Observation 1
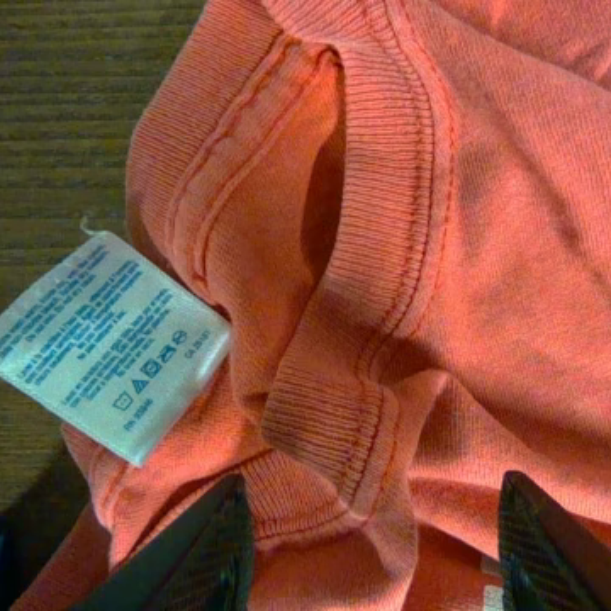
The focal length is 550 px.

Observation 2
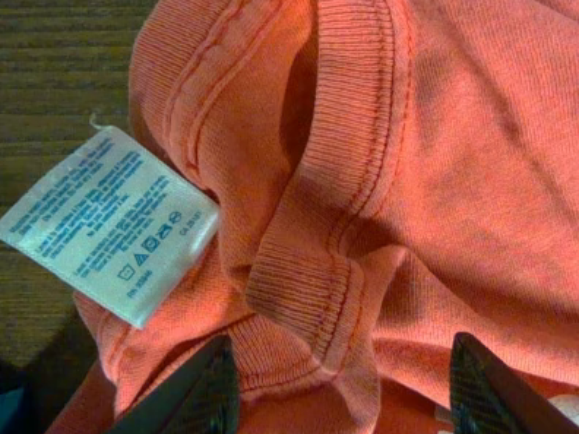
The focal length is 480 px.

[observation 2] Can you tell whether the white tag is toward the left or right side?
left

